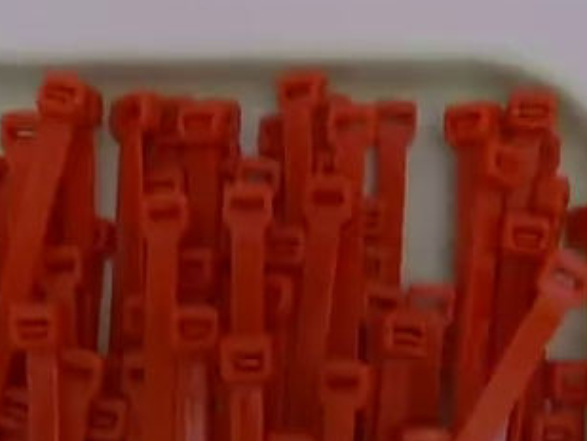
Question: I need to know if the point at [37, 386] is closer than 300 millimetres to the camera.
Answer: Yes

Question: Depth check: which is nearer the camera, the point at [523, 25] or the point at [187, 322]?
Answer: The point at [187, 322]

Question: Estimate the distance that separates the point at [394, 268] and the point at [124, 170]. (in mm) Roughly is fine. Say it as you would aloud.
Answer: Fifty-eight millimetres

